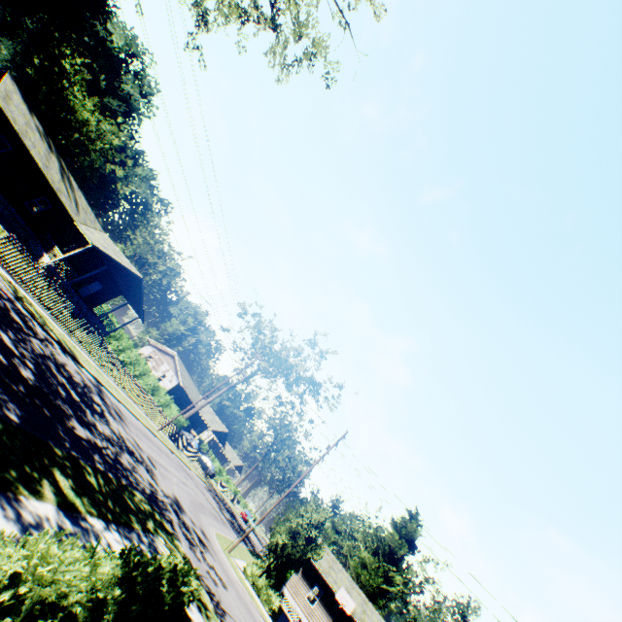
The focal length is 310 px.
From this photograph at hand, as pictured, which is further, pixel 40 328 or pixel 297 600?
pixel 297 600

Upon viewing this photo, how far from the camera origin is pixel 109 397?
61.8 feet

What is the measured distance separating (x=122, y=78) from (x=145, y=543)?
92382 millimetres

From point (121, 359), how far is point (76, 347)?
22558 mm

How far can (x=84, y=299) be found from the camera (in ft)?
112

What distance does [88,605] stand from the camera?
14.3 feet

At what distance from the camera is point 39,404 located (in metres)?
8.95

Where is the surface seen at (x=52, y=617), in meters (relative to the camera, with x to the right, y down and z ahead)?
(-3.21, 3.81, 3.87)

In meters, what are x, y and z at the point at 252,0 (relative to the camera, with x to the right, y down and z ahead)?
(-3.35, -17.69, 17.72)

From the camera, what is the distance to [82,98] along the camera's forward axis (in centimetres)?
5438

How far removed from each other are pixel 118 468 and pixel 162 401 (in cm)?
2609

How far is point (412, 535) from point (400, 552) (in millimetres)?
2782

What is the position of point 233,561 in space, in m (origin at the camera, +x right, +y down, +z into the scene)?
(-5.15, 16.67, 20.72)

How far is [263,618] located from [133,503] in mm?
13958

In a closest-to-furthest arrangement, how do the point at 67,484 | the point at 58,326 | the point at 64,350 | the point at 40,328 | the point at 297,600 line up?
1. the point at 67,484
2. the point at 40,328
3. the point at 64,350
4. the point at 58,326
5. the point at 297,600

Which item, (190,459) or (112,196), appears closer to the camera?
(190,459)

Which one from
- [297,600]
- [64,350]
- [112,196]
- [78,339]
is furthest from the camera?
[112,196]

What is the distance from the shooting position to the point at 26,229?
27812 mm

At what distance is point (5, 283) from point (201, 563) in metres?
15.0

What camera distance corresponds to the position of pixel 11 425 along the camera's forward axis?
6.66 m

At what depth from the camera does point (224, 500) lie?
47.8 meters

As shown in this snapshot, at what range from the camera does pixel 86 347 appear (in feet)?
68.2

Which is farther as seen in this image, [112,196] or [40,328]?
[112,196]
